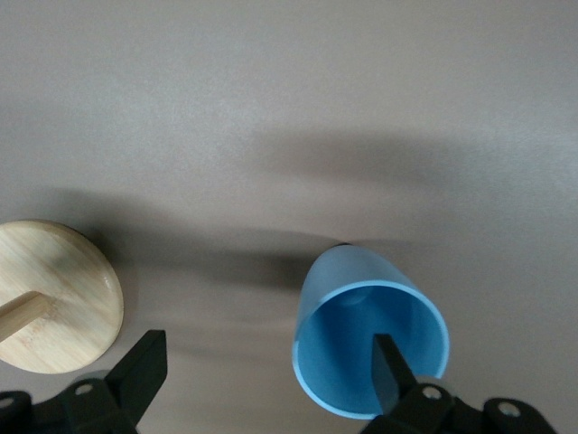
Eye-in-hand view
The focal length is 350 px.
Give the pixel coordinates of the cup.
(361, 298)
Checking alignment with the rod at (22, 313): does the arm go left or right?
left
